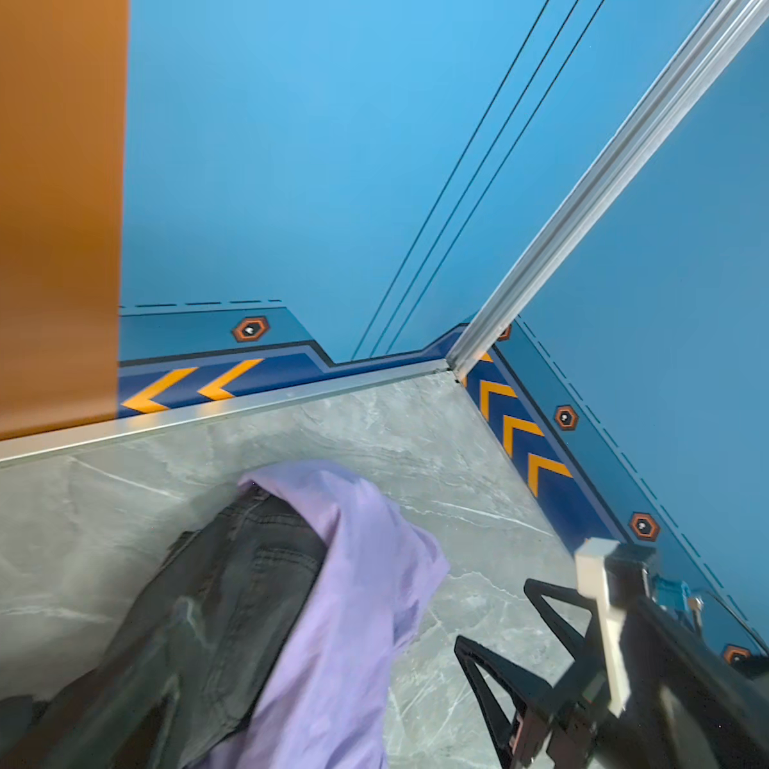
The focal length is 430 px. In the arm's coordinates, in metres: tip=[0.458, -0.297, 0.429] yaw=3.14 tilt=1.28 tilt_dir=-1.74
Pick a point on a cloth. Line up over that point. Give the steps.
Cloth: pixel (318, 714)
Going straight down, the gripper lands: below the picture
Gap right in the picture ≈ 0.098 m
Gap up in the picture ≈ 0.039 m
Picture right, in the arm's axes = (cos(yaw), sin(yaw)) = (cos(3.14), sin(3.14)) = (-1.000, 0.002)
Picture up, in the arm's axes = (-sin(yaw), cos(yaw)) = (-0.002, -1.000)
Move = gap right * picture right + gap up * picture up = 0.098 * (-1.000, 0.002) + 0.039 * (-0.002, -1.000) = (-0.098, -0.039) m
Target = tip + move = (0.458, -0.297) + (-0.098, -0.039) = (0.360, -0.336) m
Length of the move = sqrt((-0.098)^2 + (-0.039)^2) = 0.105 m
Already lined up (within 0.02 m)? 0.105 >= 0.02, so no
